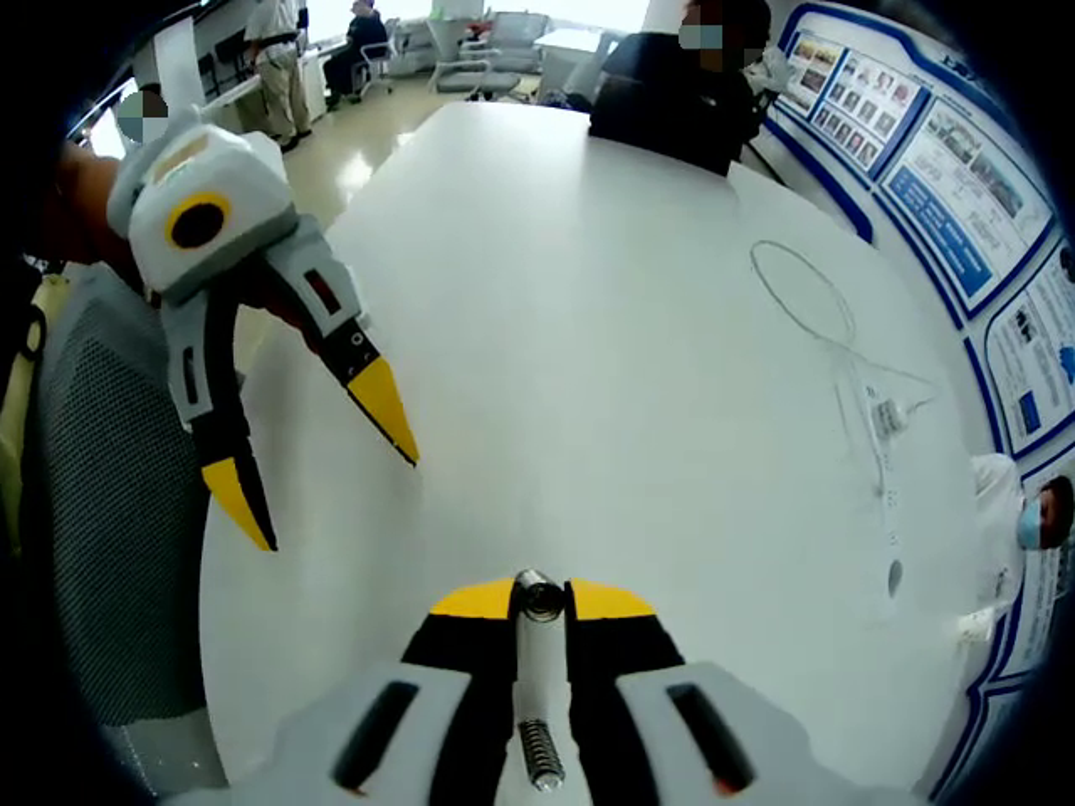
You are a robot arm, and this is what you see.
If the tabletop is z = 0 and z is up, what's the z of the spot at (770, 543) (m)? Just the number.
0.000
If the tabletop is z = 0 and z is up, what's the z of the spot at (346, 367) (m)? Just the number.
0.073
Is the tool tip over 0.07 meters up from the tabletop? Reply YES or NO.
NO
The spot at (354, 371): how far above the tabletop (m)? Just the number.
0.071
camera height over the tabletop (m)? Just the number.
0.194
